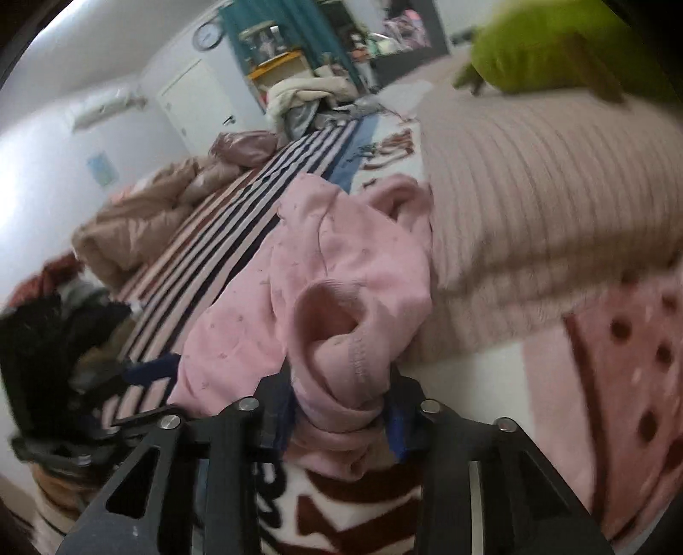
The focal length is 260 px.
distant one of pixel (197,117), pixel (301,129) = pixel (197,117)
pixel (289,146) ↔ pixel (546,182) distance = 122.9 cm
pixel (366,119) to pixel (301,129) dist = 90.3 cm
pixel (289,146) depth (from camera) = 111.0 cm
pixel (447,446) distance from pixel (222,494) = 5.9 cm
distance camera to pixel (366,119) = 87.9 cm
